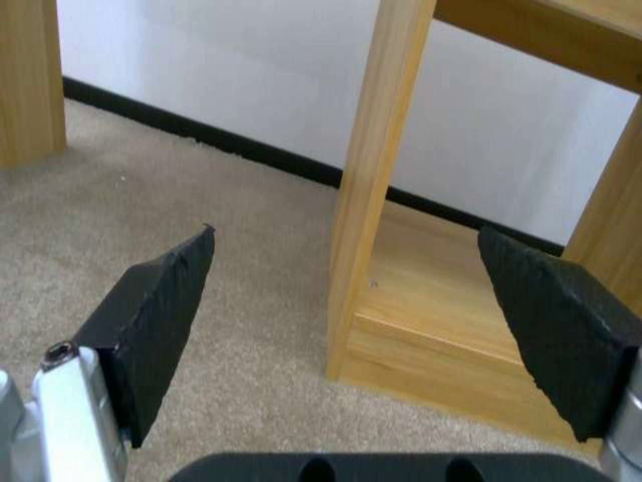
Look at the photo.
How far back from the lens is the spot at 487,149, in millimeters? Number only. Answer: 977
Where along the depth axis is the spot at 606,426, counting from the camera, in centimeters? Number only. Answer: 7.7
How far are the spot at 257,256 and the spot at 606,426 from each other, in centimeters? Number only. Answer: 60.5
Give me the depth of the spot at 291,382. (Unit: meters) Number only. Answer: 0.448
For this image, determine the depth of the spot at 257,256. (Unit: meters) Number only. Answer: 0.648
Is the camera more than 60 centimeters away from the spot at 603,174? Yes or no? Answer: yes
